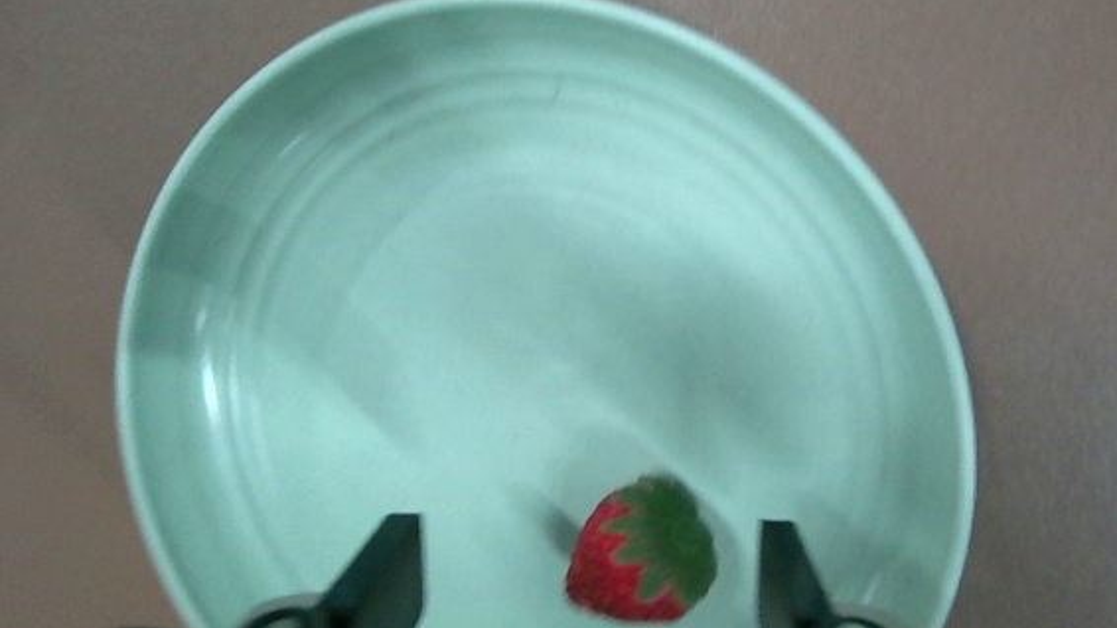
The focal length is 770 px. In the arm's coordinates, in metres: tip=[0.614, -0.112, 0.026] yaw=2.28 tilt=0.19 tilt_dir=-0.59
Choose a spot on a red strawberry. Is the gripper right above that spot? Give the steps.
Red strawberry: pixel (642, 561)
Spot straight below the gripper: (595, 566)
Gap right in the image ≈ 0.011 m
Gap up in the image ≈ 0.002 m
Image right, in the arm's axes = (cos(yaw), sin(yaw)) = (cos(2.28), sin(2.28)) = (-0.651, 0.759)
Image up, in the arm's axes = (-sin(yaw), cos(yaw)) = (-0.759, -0.651)
Move = gap right · image right + gap up · image up = 0.011 · (-0.651, 0.759) + 0.002 · (-0.759, -0.651) = (-0.009, 0.007) m
Goal = tip + move = (0.614, -0.112) + (-0.009, 0.007) = (0.605, -0.105) m
Distance to move = √((-0.009)² + 0.007²) = 0.011 m
Lined up (within 0.02 m)? 0.011 < 0.02, so yes
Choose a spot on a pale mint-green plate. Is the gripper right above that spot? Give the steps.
Pale mint-green plate: pixel (510, 251)
Spot straight below the gripper: (595, 566)
Gap right in the image ≈ -0.024 m
Gap up in the image ≈ 0.068 m
Image right, in the arm's axes = (cos(yaw), sin(yaw)) = (cos(2.28), sin(2.28)) = (-0.651, 0.759)
Image up, in the arm's axes = (-sin(yaw), cos(yaw)) = (-0.759, -0.651)
Move = gap right · image right + gap up · image up = -0.024 · (-0.651, 0.759) + 0.068 · (-0.759, -0.651) = (-0.036, -0.062) m
Goal = tip + move = (0.614, -0.112) + (-0.036, -0.062) = (0.578, -0.174) m
Distance to move = √((-0.036)² + (-0.062)²) = 0.072 m
Lined up (within 0.02 m)? 0.072 ≥ 0.02, so no
